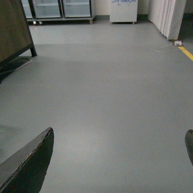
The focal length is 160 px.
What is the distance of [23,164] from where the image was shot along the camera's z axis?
70mm

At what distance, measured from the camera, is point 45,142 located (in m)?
0.086

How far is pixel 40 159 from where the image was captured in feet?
0.272

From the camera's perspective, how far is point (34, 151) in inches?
3.04

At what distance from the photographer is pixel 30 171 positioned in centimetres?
7.4

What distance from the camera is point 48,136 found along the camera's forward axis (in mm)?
91

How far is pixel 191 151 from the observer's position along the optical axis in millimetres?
89
